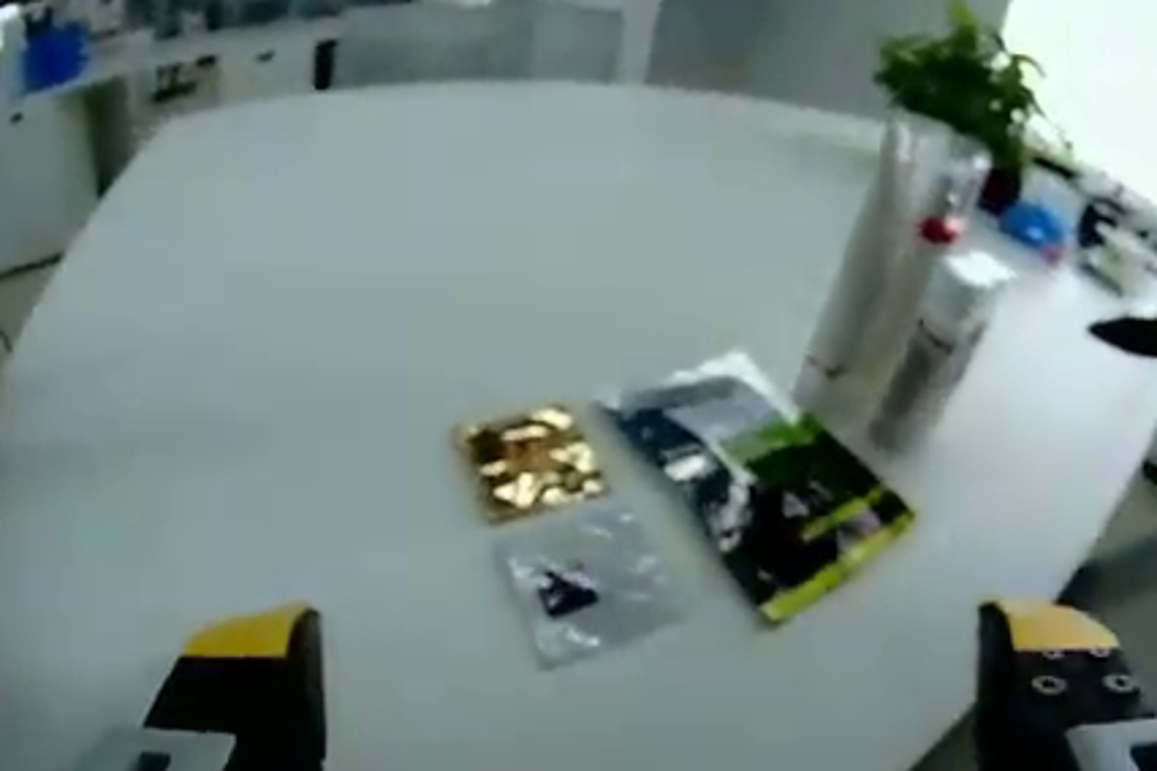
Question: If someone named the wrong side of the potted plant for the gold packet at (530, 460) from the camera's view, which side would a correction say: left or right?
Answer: Left.

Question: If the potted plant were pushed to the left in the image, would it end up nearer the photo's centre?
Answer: Yes.

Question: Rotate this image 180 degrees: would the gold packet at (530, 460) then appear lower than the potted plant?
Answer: No.

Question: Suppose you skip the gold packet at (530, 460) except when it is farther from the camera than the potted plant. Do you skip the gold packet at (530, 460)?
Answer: Yes.

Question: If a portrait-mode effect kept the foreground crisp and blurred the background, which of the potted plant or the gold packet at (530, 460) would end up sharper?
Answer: The gold packet.

